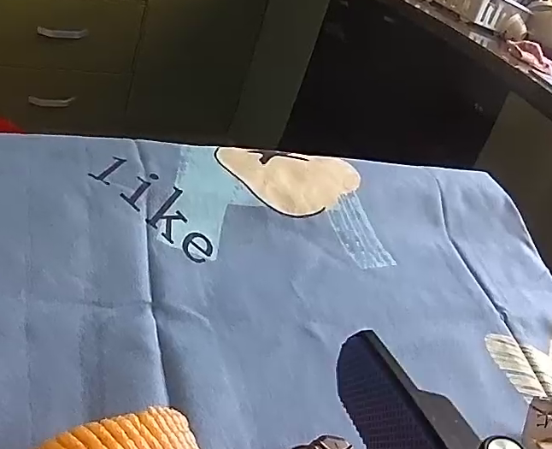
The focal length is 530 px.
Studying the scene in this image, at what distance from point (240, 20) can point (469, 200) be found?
1.261 m

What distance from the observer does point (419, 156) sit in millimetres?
1175

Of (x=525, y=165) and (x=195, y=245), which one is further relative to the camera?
(x=525, y=165)

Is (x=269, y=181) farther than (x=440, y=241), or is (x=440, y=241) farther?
(x=440, y=241)

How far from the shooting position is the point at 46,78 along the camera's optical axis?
1.330 metres

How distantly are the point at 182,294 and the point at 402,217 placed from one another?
0.207 metres

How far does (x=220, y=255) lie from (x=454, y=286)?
0.186m

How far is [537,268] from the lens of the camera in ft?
1.514

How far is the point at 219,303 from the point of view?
28.0 cm

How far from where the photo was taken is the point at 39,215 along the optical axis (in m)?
0.259

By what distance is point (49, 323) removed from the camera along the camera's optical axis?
0.727 ft

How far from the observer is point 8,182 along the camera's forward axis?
0.870 feet

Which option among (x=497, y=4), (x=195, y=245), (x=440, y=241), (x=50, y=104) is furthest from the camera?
(x=50, y=104)

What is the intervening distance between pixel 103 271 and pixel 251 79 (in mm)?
1491

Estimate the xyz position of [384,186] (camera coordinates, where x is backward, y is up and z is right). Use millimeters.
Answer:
(-415, 29, 87)

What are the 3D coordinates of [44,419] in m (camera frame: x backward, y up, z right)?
(-0.187, -0.080, -0.088)

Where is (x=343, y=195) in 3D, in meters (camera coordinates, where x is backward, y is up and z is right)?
(-0.383, 0.020, 0.050)

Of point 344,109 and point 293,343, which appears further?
point 344,109

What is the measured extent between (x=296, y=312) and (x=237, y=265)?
0.044 metres

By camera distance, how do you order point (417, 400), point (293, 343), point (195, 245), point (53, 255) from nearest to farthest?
point (417, 400) < point (53, 255) < point (293, 343) < point (195, 245)

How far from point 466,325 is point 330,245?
4.49 inches

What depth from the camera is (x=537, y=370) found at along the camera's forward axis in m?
0.339

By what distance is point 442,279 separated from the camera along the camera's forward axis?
383 millimetres
